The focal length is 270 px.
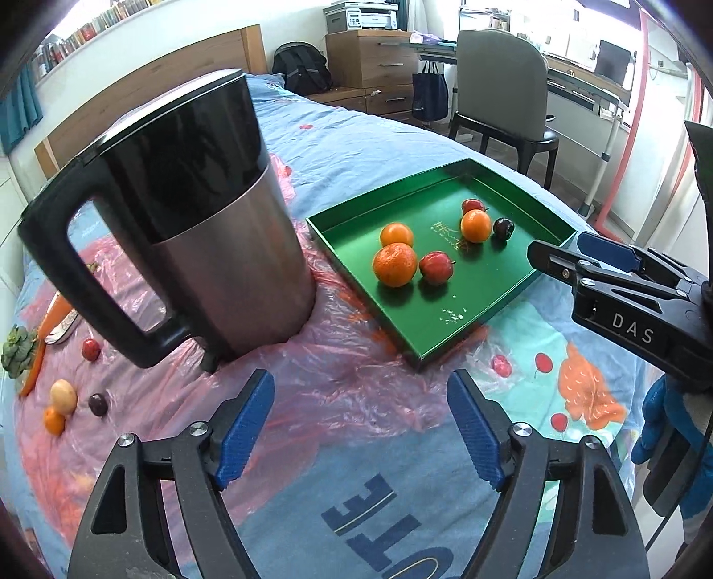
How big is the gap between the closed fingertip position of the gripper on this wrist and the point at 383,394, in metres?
0.096

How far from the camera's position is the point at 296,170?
1.521 feet

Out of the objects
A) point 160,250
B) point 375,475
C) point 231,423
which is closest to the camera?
point 231,423

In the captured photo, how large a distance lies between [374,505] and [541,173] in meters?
1.942

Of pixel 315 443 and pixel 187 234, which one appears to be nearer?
pixel 187 234

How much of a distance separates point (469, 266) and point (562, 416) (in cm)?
19.7

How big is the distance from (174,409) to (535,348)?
1.204 feet

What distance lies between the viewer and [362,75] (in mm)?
1246

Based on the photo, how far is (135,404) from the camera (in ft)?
0.716

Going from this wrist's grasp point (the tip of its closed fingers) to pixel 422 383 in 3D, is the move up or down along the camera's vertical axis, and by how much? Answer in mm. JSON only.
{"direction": "down", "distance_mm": 33}

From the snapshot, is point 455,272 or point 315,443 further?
point 455,272

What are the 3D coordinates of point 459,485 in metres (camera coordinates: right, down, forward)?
(0.081, 0.147, 0.171)

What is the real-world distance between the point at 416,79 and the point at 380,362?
1.736 metres

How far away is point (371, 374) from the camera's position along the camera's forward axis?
0.742ft

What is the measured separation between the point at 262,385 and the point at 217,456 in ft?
0.135

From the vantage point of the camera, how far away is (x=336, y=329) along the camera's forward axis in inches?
10.22

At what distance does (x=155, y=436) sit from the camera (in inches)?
7.83

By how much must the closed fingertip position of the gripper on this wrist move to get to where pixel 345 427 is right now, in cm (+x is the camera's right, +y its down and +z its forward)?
(-1.0, 6.5, 7.0)

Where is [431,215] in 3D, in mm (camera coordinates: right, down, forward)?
(101, -117, 354)

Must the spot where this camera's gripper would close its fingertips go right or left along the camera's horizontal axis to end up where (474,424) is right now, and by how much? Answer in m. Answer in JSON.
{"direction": "right", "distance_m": 0.042}

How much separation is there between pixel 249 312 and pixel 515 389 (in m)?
0.244

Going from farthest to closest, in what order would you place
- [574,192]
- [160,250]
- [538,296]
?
1. [574,192]
2. [538,296]
3. [160,250]

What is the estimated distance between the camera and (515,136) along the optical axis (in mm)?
814

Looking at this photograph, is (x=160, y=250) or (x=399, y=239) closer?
(x=160, y=250)

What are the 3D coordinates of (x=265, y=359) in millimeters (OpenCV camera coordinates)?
(-83, 52, 235)

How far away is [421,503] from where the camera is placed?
16.9 cm

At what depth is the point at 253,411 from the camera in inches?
3.58
